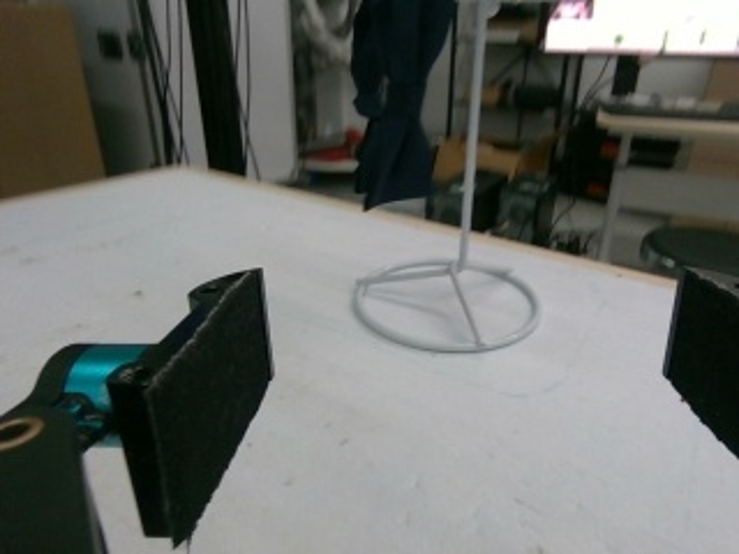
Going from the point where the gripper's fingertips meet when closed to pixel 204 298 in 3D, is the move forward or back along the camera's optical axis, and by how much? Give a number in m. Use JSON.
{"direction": "back", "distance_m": 0.025}

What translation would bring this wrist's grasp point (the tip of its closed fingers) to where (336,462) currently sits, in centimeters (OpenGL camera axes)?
(-3.4, -8.0, -12.4)

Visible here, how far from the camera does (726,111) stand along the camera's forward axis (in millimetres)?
1393

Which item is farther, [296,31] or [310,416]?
[296,31]

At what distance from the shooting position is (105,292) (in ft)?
1.286

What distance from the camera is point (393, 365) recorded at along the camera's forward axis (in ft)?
0.993

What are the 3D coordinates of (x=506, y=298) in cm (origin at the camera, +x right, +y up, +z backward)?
(10.6, -1.7, -37.8)

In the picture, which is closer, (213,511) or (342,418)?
(213,511)

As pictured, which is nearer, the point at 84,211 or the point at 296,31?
the point at 84,211

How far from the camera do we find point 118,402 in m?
0.064

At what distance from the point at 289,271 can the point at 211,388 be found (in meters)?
0.346

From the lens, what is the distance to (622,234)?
2.187 metres

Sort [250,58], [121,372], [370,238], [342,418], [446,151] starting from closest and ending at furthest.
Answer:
[121,372]
[342,418]
[370,238]
[250,58]
[446,151]

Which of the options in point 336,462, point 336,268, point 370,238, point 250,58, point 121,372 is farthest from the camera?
point 250,58

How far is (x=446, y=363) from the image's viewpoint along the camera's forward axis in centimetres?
30.4

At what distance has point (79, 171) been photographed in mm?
1971

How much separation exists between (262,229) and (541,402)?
0.335 meters

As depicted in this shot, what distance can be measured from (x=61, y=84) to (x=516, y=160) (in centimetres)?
189.8

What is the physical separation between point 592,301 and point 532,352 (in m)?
0.094

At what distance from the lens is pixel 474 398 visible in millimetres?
273

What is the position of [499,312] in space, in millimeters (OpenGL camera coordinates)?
(95, -26, -359)

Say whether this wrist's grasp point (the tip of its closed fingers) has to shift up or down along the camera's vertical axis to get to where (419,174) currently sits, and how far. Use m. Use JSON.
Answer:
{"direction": "up", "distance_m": 0.074}

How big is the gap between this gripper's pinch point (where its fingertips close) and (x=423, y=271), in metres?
0.283

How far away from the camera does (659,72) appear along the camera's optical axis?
228.9 cm

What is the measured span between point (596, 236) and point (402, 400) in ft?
6.985

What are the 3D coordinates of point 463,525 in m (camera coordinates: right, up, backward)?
(0.039, -0.102, -0.202)

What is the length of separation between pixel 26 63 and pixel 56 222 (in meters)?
1.602
